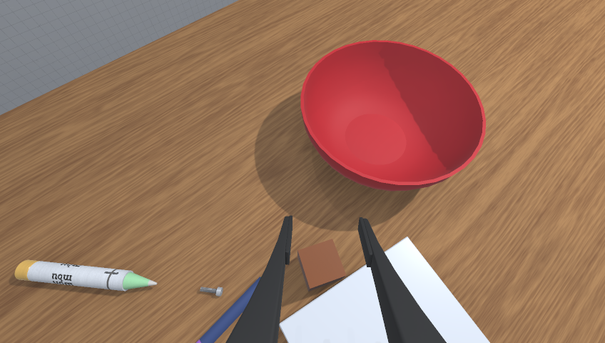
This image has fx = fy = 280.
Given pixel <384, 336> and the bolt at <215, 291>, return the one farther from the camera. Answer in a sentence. The bolt at <215, 291> lies farther out.
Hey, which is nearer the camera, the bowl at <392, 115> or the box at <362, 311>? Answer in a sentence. The box is nearer.
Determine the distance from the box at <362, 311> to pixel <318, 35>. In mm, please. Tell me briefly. approx 377 millimetres
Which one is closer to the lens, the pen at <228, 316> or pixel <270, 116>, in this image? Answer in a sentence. The closer one is the pen at <228, 316>.
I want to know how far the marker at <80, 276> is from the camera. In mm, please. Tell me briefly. Estimated at 247 millimetres.
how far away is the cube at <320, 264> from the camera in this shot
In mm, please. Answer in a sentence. Its depth is about 240 millimetres.
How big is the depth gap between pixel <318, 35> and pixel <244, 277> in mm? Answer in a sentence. I'd say 159 millimetres.
